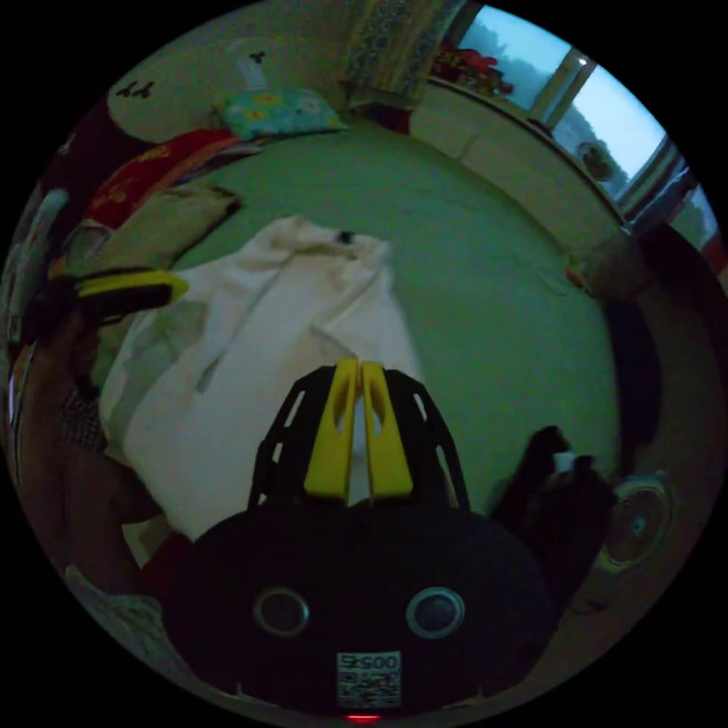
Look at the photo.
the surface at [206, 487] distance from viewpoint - 27 centimeters.
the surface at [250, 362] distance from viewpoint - 35 centimeters.
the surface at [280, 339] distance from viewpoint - 37 centimeters.
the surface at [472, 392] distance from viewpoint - 41 centimeters.
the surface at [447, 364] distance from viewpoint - 42 centimeters.
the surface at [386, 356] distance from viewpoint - 39 centimeters.
